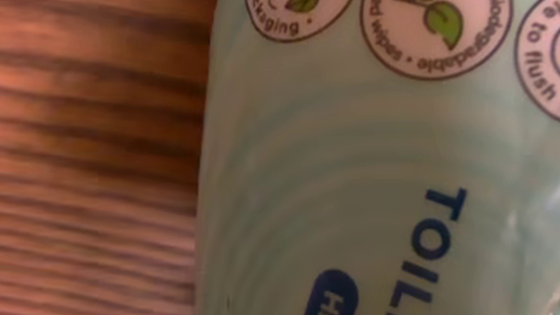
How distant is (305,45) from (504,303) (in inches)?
1.49

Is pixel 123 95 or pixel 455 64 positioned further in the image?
pixel 123 95

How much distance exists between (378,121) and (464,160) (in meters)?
0.011

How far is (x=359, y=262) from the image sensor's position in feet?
0.204

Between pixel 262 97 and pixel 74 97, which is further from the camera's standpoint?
pixel 74 97

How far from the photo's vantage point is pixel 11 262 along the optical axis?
0.112 metres

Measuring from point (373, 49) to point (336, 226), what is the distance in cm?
2.1

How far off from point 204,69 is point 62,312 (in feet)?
0.191

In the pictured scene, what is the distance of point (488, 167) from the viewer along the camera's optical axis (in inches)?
2.43

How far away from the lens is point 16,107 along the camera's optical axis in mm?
100

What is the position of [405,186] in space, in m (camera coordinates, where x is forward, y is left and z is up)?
(0.063, -0.014, -0.003)

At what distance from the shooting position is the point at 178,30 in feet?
0.303

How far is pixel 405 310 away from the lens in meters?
0.060

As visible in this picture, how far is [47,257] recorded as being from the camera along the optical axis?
0.111 meters

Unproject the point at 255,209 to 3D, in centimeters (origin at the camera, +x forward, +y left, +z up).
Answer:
(7.0, 0.3, -0.6)

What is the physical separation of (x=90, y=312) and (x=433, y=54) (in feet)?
0.283

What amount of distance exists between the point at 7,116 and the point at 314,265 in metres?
0.066

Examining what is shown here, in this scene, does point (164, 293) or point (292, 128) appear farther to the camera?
point (164, 293)

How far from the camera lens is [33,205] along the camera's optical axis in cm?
10.7

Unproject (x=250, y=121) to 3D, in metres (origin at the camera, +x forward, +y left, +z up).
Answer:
(0.072, 0.004, 0.005)

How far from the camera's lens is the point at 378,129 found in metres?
0.064
